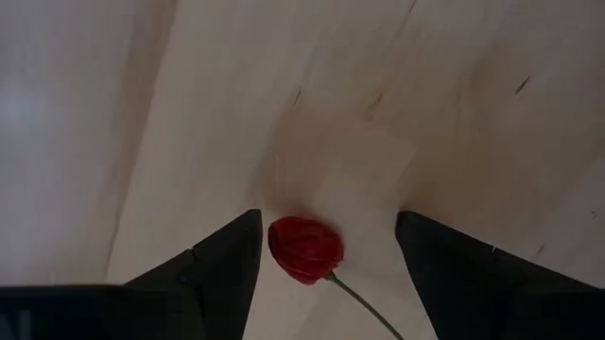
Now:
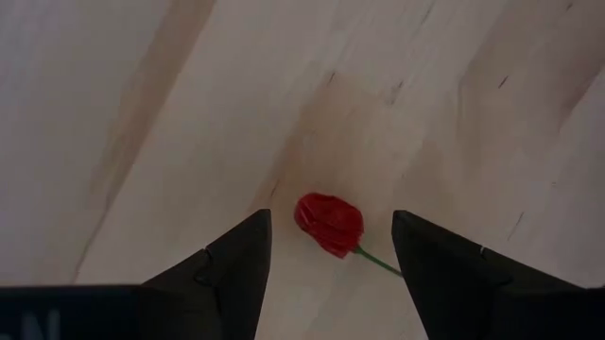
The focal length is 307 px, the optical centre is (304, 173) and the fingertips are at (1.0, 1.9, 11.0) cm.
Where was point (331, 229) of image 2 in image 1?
[302, 259]
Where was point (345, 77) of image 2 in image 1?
[314, 95]
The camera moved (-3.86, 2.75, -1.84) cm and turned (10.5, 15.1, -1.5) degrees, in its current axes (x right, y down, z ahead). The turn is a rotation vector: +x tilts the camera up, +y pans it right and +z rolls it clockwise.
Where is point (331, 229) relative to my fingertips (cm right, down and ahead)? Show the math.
Same point in image 1: (302, 259)
Lens distortion: small
With the camera's turn undone = (302, 259) rotated by (-10.5, -15.1, 1.5) degrees = (212, 328)
Disparity in x = 212 − 331 = -119 px
Pixels from centre = 212 − 304 = -92 px
Depth = (focal length × move right − pixels from centre × move ahead) / disparity = (307 × (-3.86) − (-92) × (-1.84)) / (-119) = (-1185.02 − 169.28) / (-119) = -1354.3 / (-119) = 11.4 cm
Right of the camera = (x − centre x) × depth / focal length = (331 − 304) × 11.4 / 307 = 1.0 cm
Down from the camera = (y − centre y) × depth / focal length = (229 − 173) × 11.4 / 307 = 2.1 cm
Offset = (right, down, depth) − fingertips = (1.0, 2.1, 11.4) − (1.0, 1.9, 11.0) = (0.0, 0.2, 0.4) cm
Between the fingers? yes
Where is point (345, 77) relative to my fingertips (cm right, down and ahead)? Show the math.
Same point in image 1: (314, 95)
Lens distortion: small
With the camera's turn undone = (314, 95) rotated by (-10.5, -15.1, 1.5) degrees = (234, 151)
Disparity in x = 234 − 345 = -111 px
Pixels from centre = 234 − 304 = -70 px
Depth = (focal length × move right − pixels from centre × move ahead) / disparity = (307 × (-3.86) − (-70) × (-1.84)) / (-111) = (-1185.02 − 128.8) / (-111) = -1313.82 / (-111) = 11.8 cm
Right of the camera = (x − centre x) × depth / focal length = (345 − 304) × 11.8 / 307 = 1.6 cm
Down from the camera = (y − centre y) × depth / focal length = (77 − 173) × 11.8 / 307 = -3.7 cm
Offset = (right, down, depth) − fingertips = (1.6, -3.7, 11.8) − (1.0, 1.9, 11.0) = (0.6, -5.6, 0.8) cm
Between the fingers? no
